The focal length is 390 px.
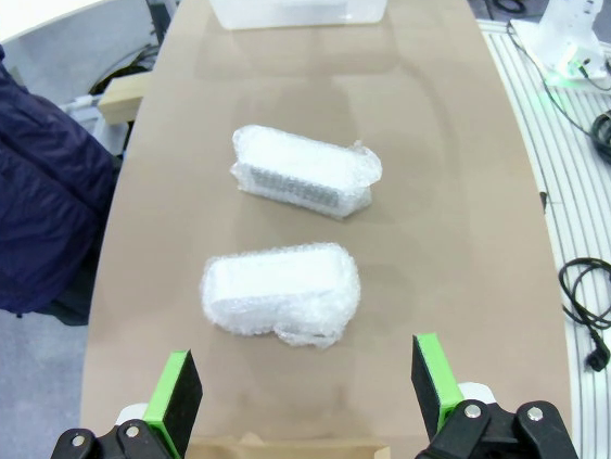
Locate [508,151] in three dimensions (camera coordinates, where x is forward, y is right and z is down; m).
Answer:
(0.511, 0.293, -0.114)

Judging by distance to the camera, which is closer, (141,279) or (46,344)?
(141,279)

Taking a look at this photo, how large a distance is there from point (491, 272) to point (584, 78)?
2.187 ft

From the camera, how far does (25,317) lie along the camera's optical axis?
4.794 feet

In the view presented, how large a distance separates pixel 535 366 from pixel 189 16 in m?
0.827

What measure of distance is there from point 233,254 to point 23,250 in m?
0.368

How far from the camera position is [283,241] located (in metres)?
0.476

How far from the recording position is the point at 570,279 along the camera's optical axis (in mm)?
555

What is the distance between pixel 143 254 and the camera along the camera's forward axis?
482mm

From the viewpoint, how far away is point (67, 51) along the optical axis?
2.113 metres

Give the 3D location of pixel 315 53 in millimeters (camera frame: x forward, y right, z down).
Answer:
(610, 17, -291)

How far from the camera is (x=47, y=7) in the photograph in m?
0.824

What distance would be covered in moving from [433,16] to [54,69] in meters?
2.428

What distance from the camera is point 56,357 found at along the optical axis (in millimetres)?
1380

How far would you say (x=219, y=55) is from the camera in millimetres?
625

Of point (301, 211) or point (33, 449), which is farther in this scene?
point (33, 449)

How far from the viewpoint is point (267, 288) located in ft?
1.201

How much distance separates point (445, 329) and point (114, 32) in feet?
8.532

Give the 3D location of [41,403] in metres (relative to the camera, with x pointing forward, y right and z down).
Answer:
(1.296, -1.124, 0.732)

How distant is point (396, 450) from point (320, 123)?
433 millimetres

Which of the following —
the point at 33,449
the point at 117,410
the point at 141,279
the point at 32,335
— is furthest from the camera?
the point at 32,335

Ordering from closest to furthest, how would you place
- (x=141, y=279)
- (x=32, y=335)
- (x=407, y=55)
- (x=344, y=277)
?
1. (x=344, y=277)
2. (x=141, y=279)
3. (x=407, y=55)
4. (x=32, y=335)

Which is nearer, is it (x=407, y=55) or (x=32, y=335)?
(x=407, y=55)
